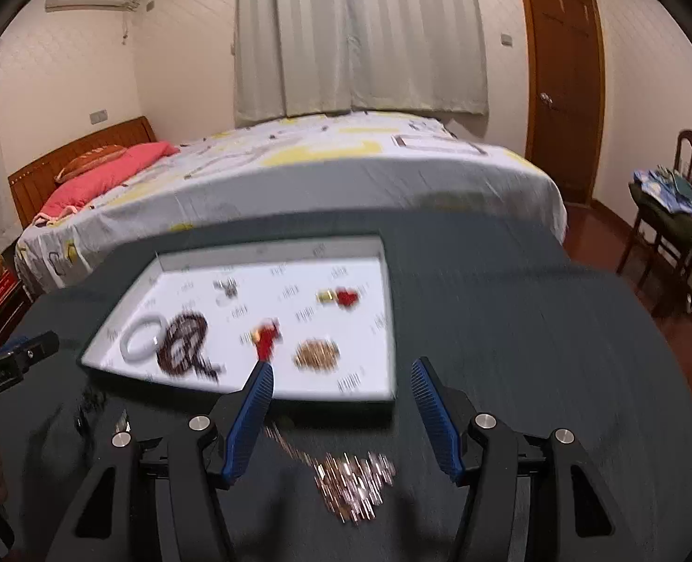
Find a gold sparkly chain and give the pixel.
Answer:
(355, 483)

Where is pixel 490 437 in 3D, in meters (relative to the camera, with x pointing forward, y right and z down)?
(0.059, 0.038, 0.040)

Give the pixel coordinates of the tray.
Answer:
[381, 271]

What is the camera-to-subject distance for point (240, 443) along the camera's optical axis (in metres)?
0.067

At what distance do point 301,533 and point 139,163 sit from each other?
65.86 inches

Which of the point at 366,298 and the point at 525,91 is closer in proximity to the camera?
the point at 366,298

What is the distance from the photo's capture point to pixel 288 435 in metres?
0.179

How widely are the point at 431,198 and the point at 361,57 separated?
1.500 metres

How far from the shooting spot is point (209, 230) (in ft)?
1.692

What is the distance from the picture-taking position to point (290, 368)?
0.226m

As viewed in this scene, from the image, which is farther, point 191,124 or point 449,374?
point 191,124

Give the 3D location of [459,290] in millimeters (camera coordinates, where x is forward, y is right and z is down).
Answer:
(287, 119, 9)

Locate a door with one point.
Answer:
(565, 84)

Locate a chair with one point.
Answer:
(670,224)

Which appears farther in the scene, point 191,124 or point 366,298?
point 191,124

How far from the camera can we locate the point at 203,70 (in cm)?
145.1

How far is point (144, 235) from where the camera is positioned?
0.585 m

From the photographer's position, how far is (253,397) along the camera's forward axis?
86 mm

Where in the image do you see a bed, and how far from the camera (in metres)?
[319,177], 0.512 metres

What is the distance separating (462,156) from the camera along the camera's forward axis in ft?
1.629

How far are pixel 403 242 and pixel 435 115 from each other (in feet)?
5.471

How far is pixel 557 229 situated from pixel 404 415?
1.820 feet
